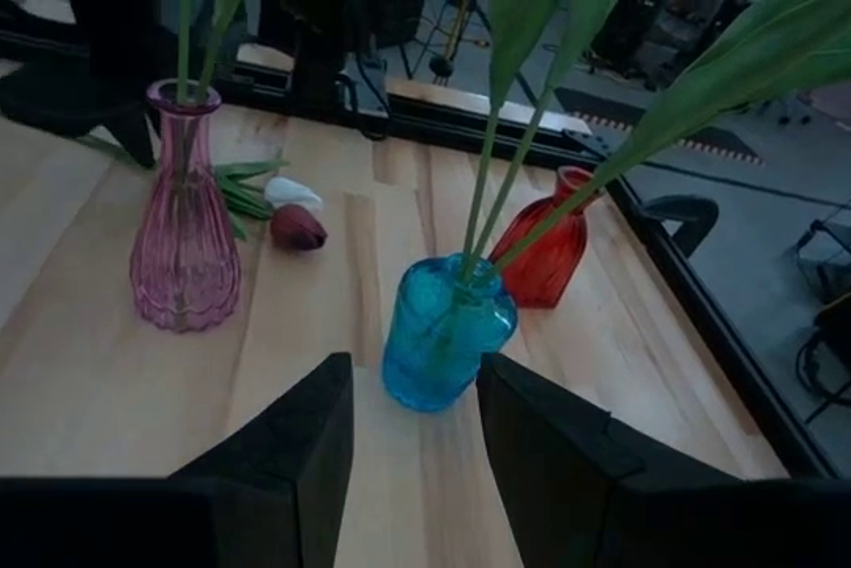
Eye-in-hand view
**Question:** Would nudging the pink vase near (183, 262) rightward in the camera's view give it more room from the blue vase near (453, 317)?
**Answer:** No

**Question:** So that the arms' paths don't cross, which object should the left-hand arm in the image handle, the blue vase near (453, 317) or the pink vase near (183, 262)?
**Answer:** The pink vase

